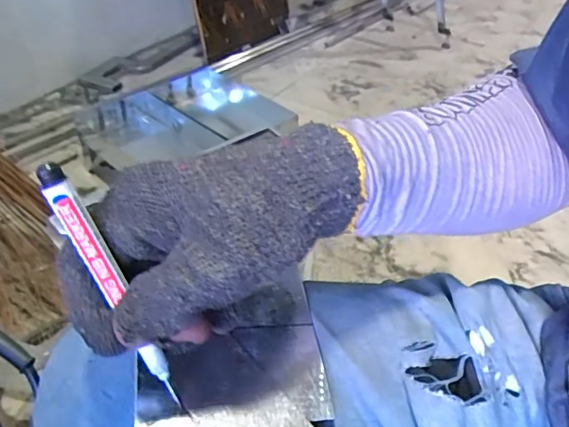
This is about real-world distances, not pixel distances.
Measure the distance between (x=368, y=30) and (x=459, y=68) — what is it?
0.473 m

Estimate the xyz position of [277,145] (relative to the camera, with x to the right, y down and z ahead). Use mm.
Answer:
(-3, -32, 250)

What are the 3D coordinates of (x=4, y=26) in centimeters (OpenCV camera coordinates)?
(-85.3, -57.0, 160.2)

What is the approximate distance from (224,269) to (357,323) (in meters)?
0.132

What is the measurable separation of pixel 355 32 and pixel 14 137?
1.461 metres

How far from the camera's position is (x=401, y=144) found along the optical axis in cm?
27.8

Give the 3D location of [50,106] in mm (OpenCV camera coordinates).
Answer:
(-708, -324, 1591)

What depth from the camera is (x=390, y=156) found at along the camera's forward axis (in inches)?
10.61

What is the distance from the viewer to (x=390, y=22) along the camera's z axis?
7.628 ft

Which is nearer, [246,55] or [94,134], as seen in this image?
[94,134]

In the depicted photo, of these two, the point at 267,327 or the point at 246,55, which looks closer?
the point at 267,327

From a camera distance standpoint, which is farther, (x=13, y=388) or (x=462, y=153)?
(x=13, y=388)

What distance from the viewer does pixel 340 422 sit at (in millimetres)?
284

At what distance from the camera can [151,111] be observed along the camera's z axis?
1.399 meters

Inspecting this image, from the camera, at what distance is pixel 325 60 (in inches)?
80.56

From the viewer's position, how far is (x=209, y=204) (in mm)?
223

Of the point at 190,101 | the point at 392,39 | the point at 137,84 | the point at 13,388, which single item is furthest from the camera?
the point at 392,39

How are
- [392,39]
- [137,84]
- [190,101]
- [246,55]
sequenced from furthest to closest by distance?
[392,39] > [246,55] > [137,84] > [190,101]

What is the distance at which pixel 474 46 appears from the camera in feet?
7.200

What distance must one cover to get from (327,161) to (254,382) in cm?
12.3

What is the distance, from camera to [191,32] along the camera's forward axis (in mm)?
2121

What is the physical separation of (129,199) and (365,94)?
1.675 meters

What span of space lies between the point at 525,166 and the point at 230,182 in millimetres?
192
